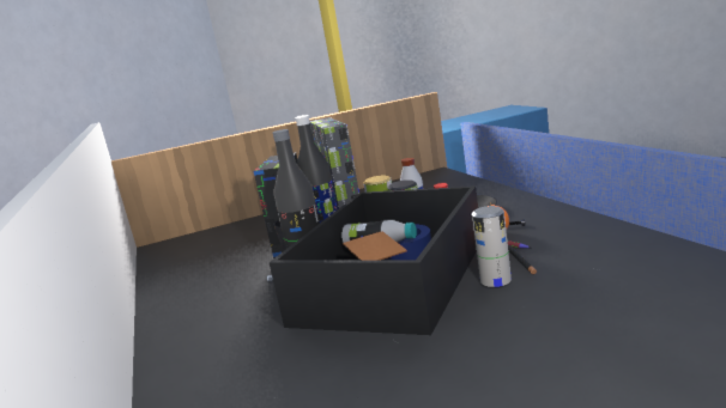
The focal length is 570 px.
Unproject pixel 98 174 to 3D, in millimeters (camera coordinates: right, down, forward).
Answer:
(-541, -61, 1188)

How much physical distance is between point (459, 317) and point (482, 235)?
144mm

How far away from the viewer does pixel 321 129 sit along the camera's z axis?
1330mm

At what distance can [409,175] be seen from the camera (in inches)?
51.42

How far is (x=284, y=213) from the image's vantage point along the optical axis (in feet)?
3.604

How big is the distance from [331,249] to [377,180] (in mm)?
283

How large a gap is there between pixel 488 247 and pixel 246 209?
0.906m

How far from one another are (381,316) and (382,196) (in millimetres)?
400

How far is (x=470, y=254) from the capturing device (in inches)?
43.05

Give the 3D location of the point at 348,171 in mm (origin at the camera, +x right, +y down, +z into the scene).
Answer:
(-35, -76, 1338)

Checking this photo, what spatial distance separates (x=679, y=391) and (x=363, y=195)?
74.7 centimetres

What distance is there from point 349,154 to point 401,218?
20.9 centimetres

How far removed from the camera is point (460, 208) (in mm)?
1044

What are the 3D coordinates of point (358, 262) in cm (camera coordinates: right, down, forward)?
(-0.6, 8.9, 86.9)

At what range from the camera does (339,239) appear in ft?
3.765

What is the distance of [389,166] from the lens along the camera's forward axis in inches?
70.85

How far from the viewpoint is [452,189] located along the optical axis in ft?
3.835

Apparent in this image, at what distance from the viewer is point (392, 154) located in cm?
179.4
